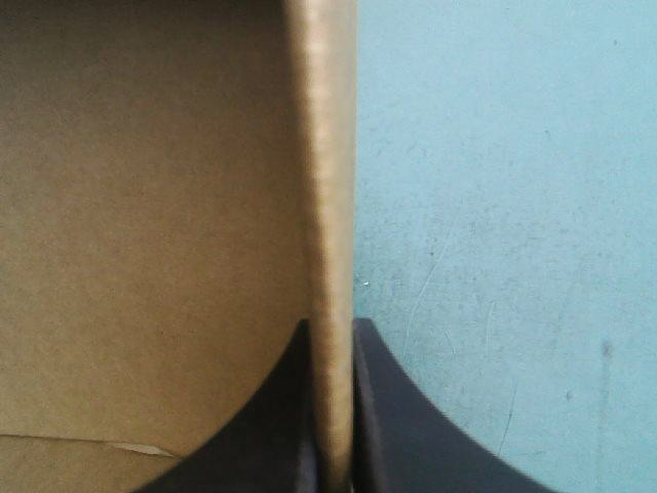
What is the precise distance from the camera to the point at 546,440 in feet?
1.000

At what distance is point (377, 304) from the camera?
0.327 meters

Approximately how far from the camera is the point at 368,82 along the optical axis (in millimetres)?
367

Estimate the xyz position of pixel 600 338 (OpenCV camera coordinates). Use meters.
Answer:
(0.170, 0.072, 0.319)

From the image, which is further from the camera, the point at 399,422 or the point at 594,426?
the point at 594,426

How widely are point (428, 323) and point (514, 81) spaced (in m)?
0.184

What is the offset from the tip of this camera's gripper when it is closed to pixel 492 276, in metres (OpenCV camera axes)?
(0.106, 0.003, 0.208)

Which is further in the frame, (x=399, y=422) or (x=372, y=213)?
(x=372, y=213)

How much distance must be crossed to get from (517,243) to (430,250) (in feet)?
0.188

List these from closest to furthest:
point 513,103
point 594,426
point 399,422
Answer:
1. point 399,422
2. point 594,426
3. point 513,103

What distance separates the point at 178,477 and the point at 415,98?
13.13 inches

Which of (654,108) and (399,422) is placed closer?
(399,422)

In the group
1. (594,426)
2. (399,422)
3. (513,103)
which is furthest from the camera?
(513,103)

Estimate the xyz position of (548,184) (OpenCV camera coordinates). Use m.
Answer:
(0.150, -0.026, 0.345)

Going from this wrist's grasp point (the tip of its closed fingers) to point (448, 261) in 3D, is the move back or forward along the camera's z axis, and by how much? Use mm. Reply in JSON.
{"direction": "forward", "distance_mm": 211}

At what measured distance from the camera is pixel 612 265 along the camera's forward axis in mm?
331

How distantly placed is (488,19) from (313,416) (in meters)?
0.369

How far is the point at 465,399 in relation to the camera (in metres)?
0.311

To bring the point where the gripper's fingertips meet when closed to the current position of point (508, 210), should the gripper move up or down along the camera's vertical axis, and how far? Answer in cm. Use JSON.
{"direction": "up", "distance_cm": 4.1}

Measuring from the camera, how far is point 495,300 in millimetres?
326

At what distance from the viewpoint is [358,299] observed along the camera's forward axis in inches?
12.87

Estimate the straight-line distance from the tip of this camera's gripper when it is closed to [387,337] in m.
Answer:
0.207

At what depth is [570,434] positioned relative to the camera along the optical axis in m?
0.306

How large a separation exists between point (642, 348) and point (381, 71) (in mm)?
250

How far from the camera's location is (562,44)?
1.220 ft

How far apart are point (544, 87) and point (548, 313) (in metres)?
0.159

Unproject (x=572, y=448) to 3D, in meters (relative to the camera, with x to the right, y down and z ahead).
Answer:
(0.145, 0.134, 0.304)
